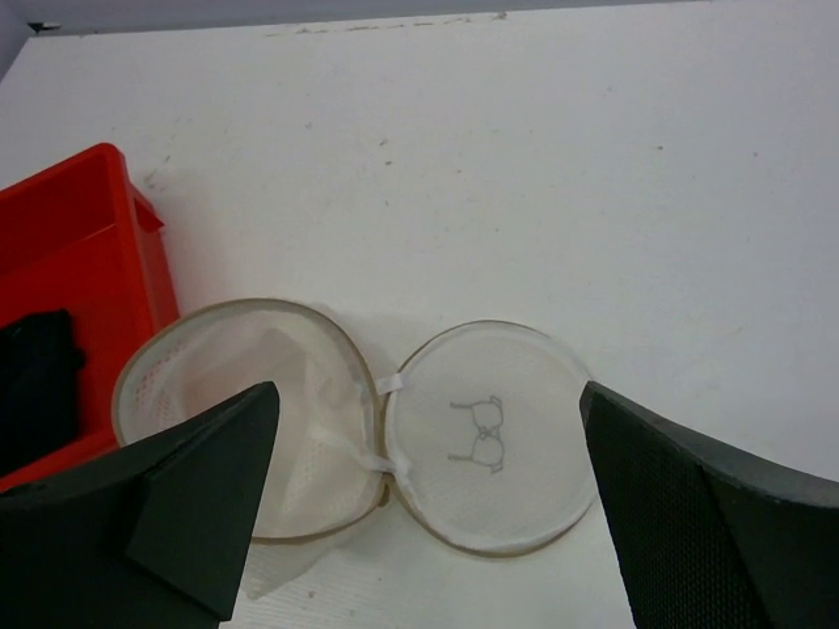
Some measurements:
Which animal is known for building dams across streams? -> Beavers are known for building dams across streams.
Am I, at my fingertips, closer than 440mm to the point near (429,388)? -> yes
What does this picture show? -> A white surface with two round, rimmed pieces of pale translucent material lying side by side, a red bin at the left, and dark gripper fingers in the lower corners.
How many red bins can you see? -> Just one.
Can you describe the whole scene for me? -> Two black gripper fingers reach in from the bottom corners over a white tabletop with a few small marks on it. Between them lie two joined round pieces of thin, whitish material with tan rims, one of which has a drawing that looks like a pair of glasses. At the left edge is a red plastic bin with something black inside.
